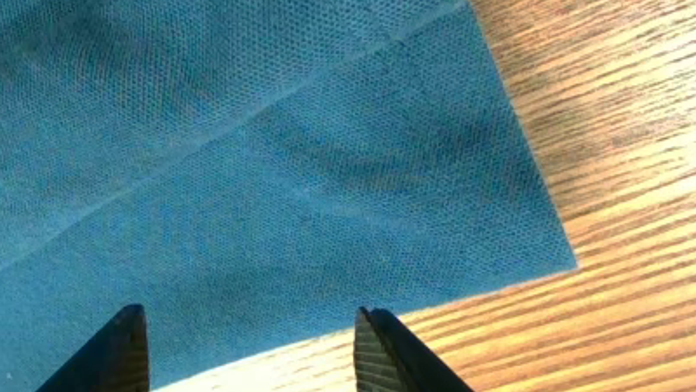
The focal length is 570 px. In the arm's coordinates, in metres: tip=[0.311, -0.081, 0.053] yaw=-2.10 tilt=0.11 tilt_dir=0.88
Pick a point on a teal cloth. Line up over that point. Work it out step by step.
Teal cloth: at (105, 75)
Spot straight below the gripper: (289, 169)
Error right in the picture ≈ -0.045 m
Error up in the picture ≈ 0.026 m
Picture right, in the arm's axes = (cos(yaw), sin(yaw)) = (cos(-2.10), sin(-2.10)) = (-0.505, -0.863)
Picture up, in the arm's axes = (-sin(yaw), cos(yaw)) = (0.863, -0.505)
Move = error right × picture right + error up × picture up = -0.045 × (-0.505, -0.863) + 0.026 × (0.863, -0.505) = (0.045, 0.026) m
Goal = tip + move = (0.311, -0.081) + (0.045, 0.026) = (0.356, -0.055) m
Distance to move = √(0.045² + 0.026²) = 0.052 m
Lined up to begin with (within 0.02 m)? 0.052 ≥ 0.02, so no
